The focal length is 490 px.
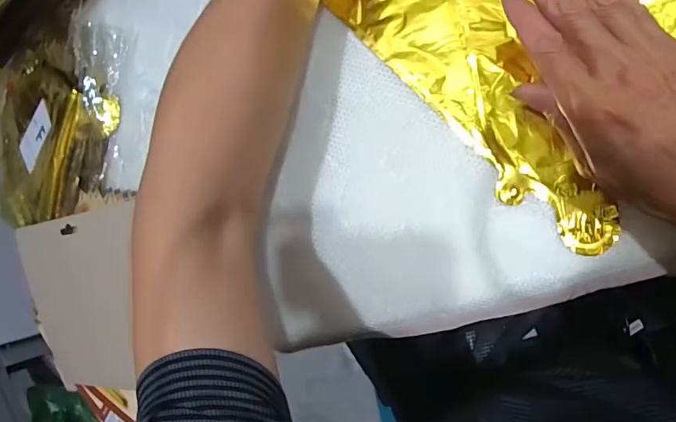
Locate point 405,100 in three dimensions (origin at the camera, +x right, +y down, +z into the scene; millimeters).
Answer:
(44, -75, 322)

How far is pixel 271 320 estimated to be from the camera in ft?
1.214

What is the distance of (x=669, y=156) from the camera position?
19.3 cm

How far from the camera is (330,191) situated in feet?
1.135

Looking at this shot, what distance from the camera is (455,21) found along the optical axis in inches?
12.03

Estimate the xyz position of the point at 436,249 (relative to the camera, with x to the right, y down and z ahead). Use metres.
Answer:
(0.065, 0.026, 0.322)

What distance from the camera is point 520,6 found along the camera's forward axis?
0.784ft

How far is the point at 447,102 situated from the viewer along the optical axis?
1.015 ft

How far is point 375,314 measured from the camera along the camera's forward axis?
0.340 meters

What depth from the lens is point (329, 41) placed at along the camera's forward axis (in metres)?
0.341

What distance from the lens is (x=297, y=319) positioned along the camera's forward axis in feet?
1.182

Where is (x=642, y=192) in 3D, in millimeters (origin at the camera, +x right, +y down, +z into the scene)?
(151, -9, 210)

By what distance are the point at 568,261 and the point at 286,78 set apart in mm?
212
